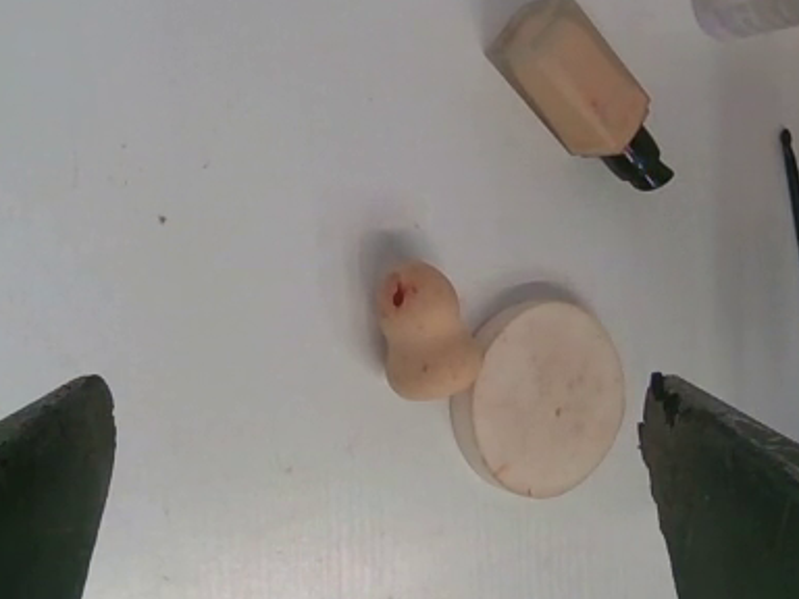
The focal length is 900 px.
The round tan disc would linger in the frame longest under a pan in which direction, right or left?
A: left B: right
B
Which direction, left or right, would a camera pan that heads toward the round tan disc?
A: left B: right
B
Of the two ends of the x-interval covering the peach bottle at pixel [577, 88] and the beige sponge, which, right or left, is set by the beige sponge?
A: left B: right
A
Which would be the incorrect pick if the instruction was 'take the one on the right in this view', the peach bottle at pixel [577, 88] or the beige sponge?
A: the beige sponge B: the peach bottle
A
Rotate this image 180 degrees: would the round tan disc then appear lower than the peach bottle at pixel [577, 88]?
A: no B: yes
A
